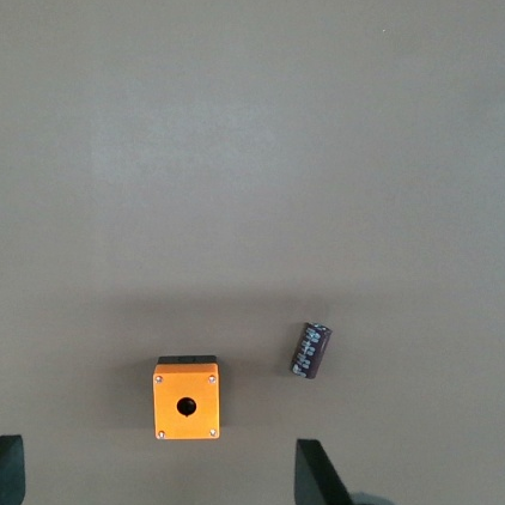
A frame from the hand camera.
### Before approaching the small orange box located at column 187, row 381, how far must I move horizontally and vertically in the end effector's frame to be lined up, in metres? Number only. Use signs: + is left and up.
[-0.006, -0.089]

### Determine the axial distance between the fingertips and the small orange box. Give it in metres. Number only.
0.338

